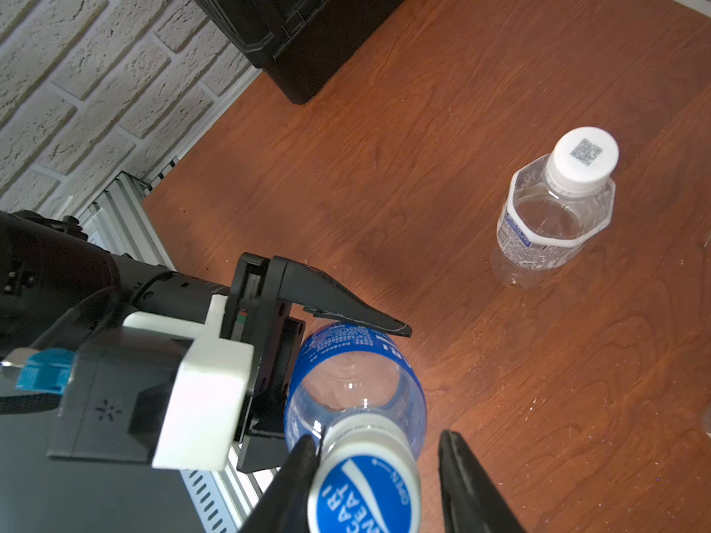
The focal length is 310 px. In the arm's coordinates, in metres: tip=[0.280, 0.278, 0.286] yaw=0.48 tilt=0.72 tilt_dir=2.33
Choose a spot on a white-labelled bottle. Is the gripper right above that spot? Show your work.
White-labelled bottle: at (551, 232)
Going straight down, the gripper lands at: (384, 453)
Gap right in the image ~ 0.083 m
Gap up in the image ~ 0.097 m
Image right, in the arm's axes = (cos(yaw), sin(yaw)) = (cos(0.48), sin(0.48)) = (0.887, 0.462)
Image up, in the arm's axes = (-sin(yaw), cos(yaw)) = (-0.462, 0.887)
Move = gap right * image right + gap up * image up = 0.083 * (0.887, 0.462) + 0.097 * (-0.462, 0.887) = (0.029, 0.124) m
Goal = tip + move = (0.280, 0.278) + (0.029, 0.124) = (0.309, 0.402) m
Length of the move = sqrt(0.029**2 + 0.124**2) = 0.127 m
Lined up (within 0.02 m)? 0.127 >= 0.02, so no
